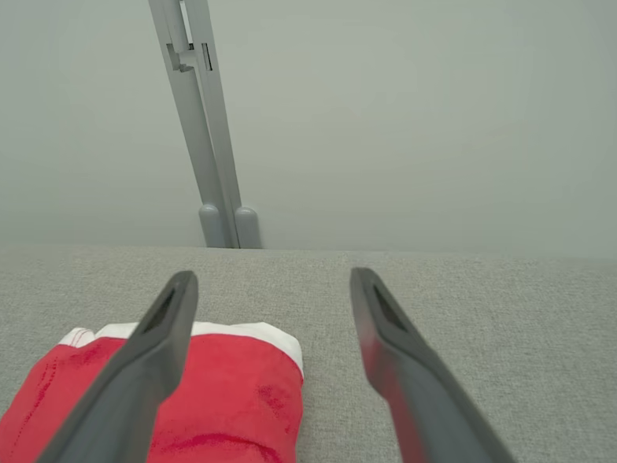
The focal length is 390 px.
Q: Give the 3D distance separating the spot at (129,226) and the spot at (68,106). [mm]
A: 240 millimeters
Q: Give the 3D distance separating the spot at (344,61) and the spot at (80,48). [mm]
A: 379 millimeters
Q: Give the 3D distance separating the spot at (596,390) and the spot at (4,361). [mm]
A: 438 millimeters
Q: Where along the depth axis is the spot at (596,390), counting from the camera? [mm]
A: 274 millimeters
Q: How much distance separates the camera from the spot at (407,433)? [mm]
A: 72 millimeters
Q: Along the viewing direction, how far away is the spot at (129,226)? [mm]
A: 733 millimeters
Q: In this image, which is closer: the spot at (4,361) or the spot at (80,48)?
A: the spot at (4,361)
